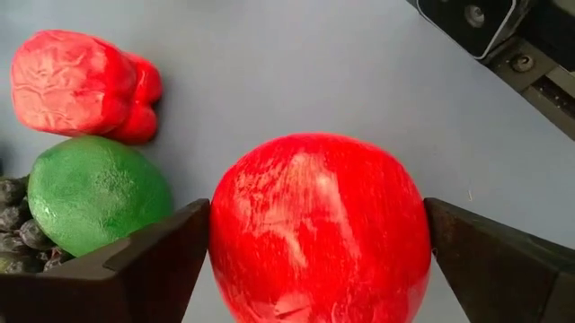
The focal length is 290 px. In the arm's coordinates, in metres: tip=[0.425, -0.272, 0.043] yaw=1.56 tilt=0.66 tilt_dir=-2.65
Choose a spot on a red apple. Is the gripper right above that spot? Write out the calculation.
Red apple: at (319, 228)
Where the gripper would land: (316, 214)
Gap right in the picture: about 0.009 m
Gap up in the picture: about -0.005 m
Picture right, in the arm's axes = (cos(yaw), sin(yaw)) = (cos(1.56), sin(1.56)) = (0.011, 1.000)
Picture up, in the arm's axes = (-sin(yaw), cos(yaw)) = (-1.000, 0.011)
Move = gap right * picture right + gap up * picture up = 0.009 * (0.011, 1.000) + (-0.005) * (-1.000, 0.011) = (0.005, 0.009) m
Target = tip + move = (0.425, -0.272) + (0.005, 0.009) = (0.430, -0.263) m
Distance to move = sqrt(0.005^2 + 0.009^2) = 0.010 m
Lined up (within 0.02 m)? 0.010 < 0.02, so yes
